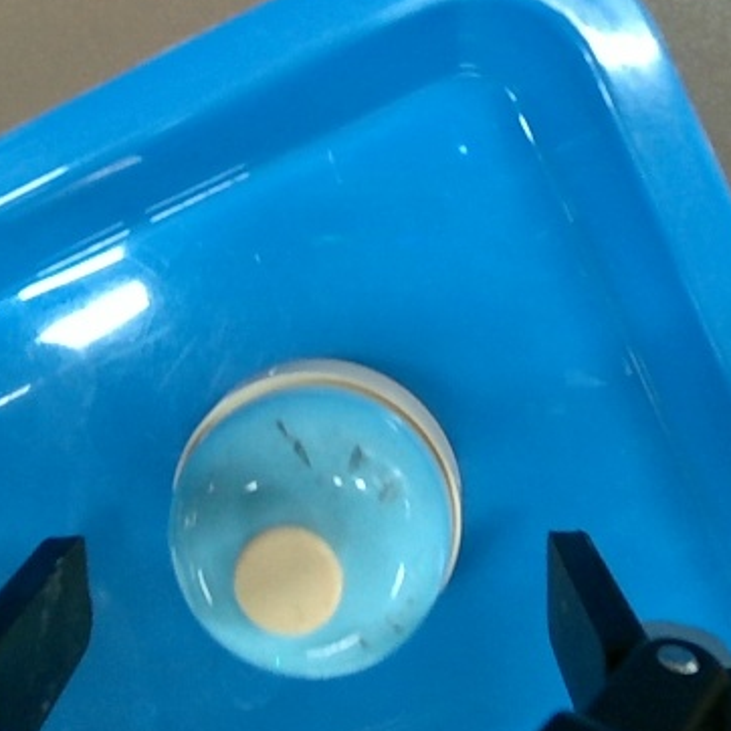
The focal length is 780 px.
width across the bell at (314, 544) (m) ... 0.060
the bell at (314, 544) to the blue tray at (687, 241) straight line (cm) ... 8.9
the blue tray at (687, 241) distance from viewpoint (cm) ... 14.6
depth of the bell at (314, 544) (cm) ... 14.2
